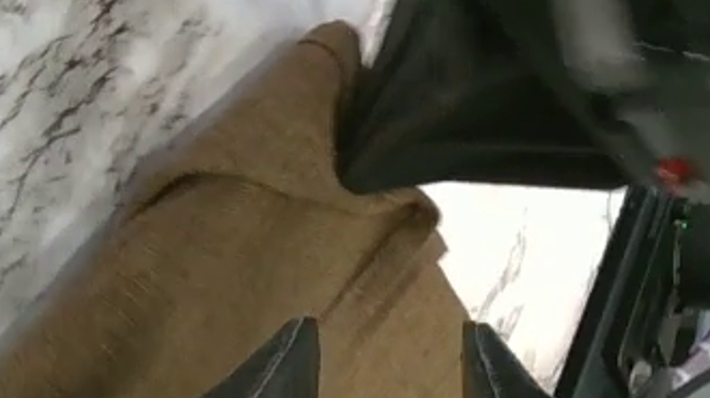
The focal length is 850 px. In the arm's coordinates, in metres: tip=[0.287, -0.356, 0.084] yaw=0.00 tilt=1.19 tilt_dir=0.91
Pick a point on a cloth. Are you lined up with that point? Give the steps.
Cloth: pixel (242, 235)
Going straight down, the gripper lands at: (173, 315)
Error right in the picture ~ 0.019 m
Error up in the picture ~ 0.016 m
Picture right, in the arm's axes = (cos(yaw), sin(yaw)) = (cos(0.00), sin(0.00)) = (1.000, 0.000)
Picture up, in the arm's axes = (-sin(yaw), cos(yaw)) = (0.000, 1.000)
Move = error right * picture right + error up * picture up = 0.019 * (1.000, 0.000) + 0.016 * (0.000, 1.000) = (0.019, 0.016) m
New position = tip + move = (0.287, -0.356) + (0.019, 0.016) = (0.306, -0.340) m
Distance to move = sqrt(0.019**2 + 0.016**2) = 0.025 m
Lined up (within 0.02 m)? 0.025 >= 0.02, so no
